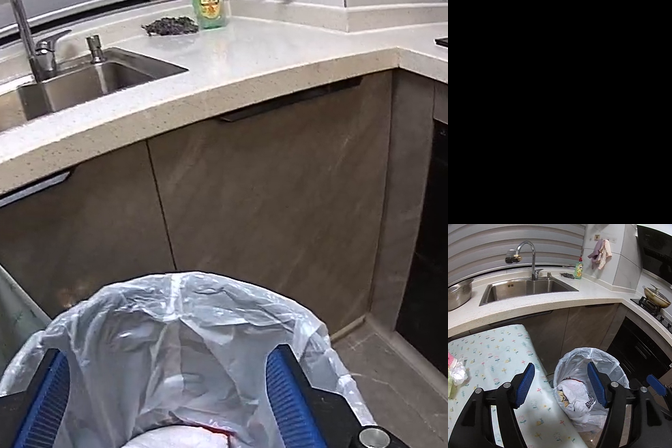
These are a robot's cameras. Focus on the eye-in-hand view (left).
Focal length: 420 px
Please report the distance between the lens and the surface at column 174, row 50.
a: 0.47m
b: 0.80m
b
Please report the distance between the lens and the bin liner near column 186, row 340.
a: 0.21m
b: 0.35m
b
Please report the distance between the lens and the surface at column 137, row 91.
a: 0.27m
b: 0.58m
b
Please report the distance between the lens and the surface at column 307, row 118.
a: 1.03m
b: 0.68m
b
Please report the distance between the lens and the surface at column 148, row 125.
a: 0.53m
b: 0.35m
a
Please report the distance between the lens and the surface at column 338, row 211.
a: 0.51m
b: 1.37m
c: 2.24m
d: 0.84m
d
